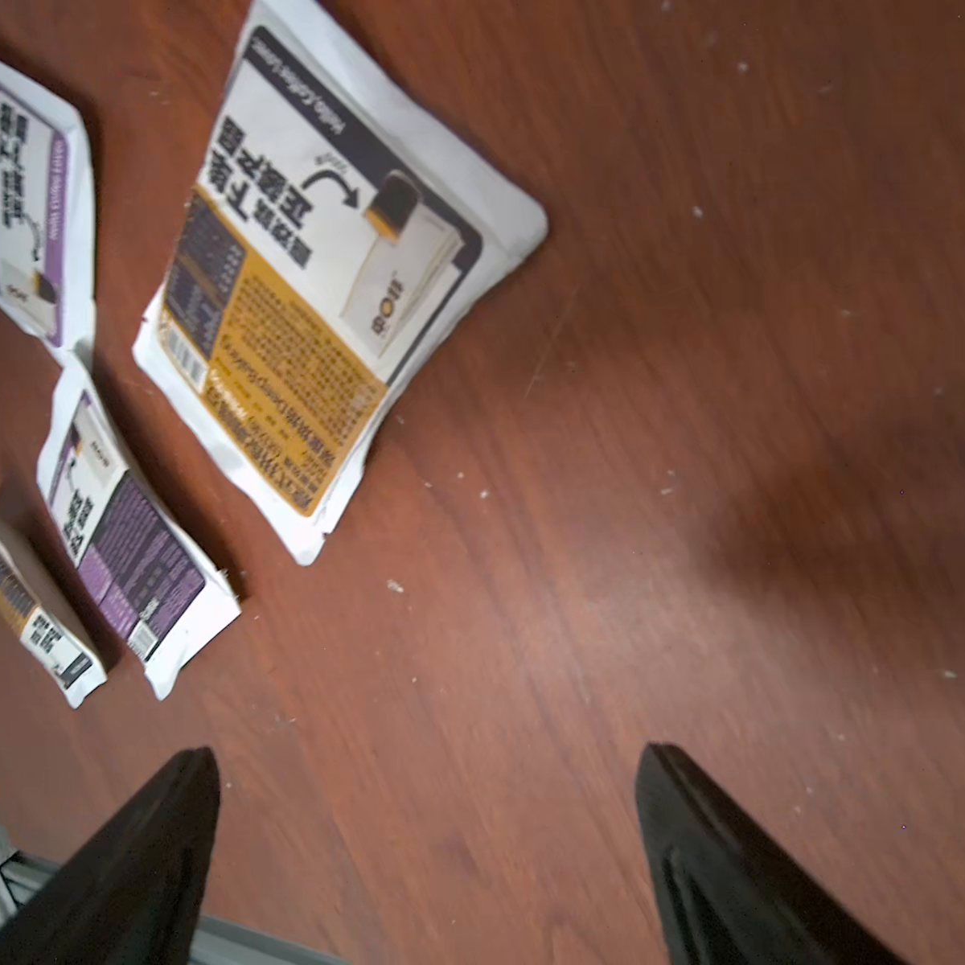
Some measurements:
(1) how far forward must the claw go to be level with the bag located at (356, 226)
Solution: 3.0 inches.
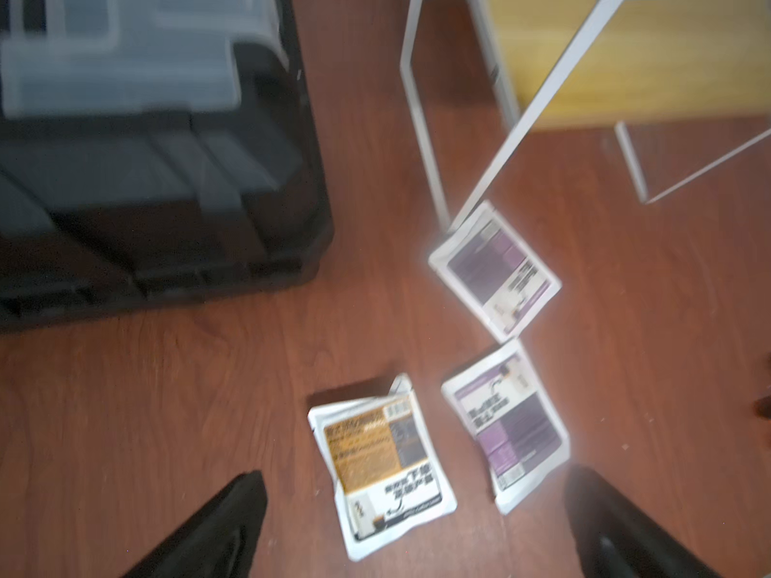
(2) how far forward must the claw go to be level with the black toolbox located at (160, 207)
Solution: 3.2 inches.
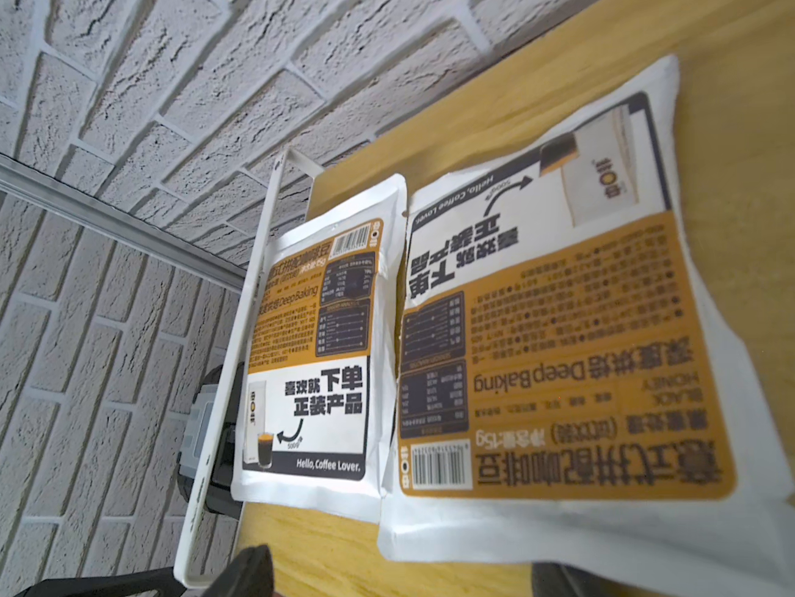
(3) how far forward must the claw go to be level with the bag located at (589, 439)
Solution: 0.5 inches.
